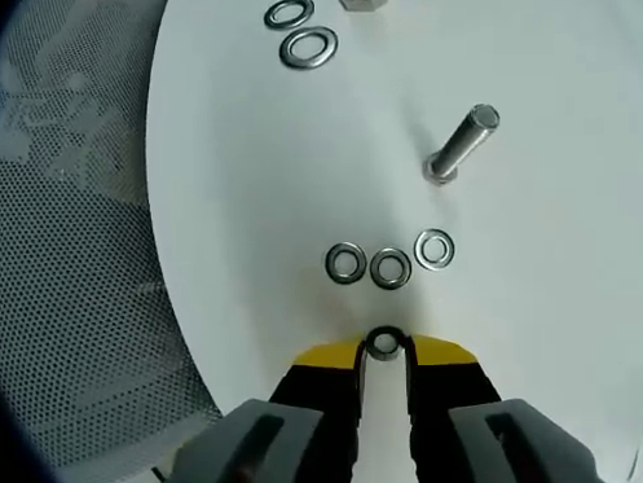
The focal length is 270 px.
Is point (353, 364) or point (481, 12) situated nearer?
point (353, 364)

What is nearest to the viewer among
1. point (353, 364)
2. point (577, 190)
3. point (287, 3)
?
point (353, 364)

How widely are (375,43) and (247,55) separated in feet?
0.27

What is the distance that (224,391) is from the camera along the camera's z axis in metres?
0.14

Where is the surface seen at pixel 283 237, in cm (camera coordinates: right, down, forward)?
(-1.9, -0.2, 13.6)

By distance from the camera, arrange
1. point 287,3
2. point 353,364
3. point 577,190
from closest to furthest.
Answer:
point 353,364 < point 577,190 < point 287,3

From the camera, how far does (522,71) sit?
11.4cm

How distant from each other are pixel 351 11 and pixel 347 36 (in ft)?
0.09

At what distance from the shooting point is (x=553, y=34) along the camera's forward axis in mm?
106

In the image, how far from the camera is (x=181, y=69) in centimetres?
15.5

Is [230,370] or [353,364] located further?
[230,370]

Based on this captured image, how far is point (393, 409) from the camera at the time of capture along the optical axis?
0.411 ft

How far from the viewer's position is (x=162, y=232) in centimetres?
15.0

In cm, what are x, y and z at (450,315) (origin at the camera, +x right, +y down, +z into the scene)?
(6.3, 3.8, 12.2)

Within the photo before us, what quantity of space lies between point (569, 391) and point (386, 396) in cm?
13.1

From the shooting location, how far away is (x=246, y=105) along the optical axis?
0.14 meters

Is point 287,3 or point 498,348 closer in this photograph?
point 498,348

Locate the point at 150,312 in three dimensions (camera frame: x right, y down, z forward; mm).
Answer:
(-121, 51, 159)

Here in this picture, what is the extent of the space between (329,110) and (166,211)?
0.12m

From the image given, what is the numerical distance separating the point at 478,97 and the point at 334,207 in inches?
4.08

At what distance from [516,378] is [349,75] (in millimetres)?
201

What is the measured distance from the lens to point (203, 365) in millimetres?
144

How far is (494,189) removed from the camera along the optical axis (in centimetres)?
11.8
